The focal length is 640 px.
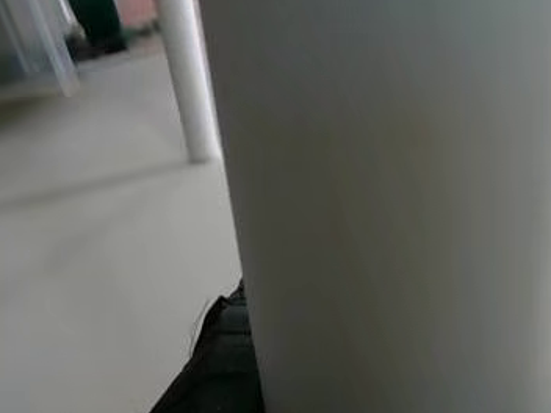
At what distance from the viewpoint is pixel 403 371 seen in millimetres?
54

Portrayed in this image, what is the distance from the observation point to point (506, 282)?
0.052 meters

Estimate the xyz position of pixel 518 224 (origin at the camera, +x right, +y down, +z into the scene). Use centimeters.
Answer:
(2.1, 0.1, 5.2)

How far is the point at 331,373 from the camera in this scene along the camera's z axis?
0.056 m

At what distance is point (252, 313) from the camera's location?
0.061m

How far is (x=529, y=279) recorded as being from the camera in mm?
53

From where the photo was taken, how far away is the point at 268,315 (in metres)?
0.059

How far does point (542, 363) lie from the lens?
5.6cm

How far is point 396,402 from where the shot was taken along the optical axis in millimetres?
55

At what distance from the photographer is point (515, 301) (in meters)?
0.053

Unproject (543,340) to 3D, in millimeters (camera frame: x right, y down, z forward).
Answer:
(24, 12, 56)
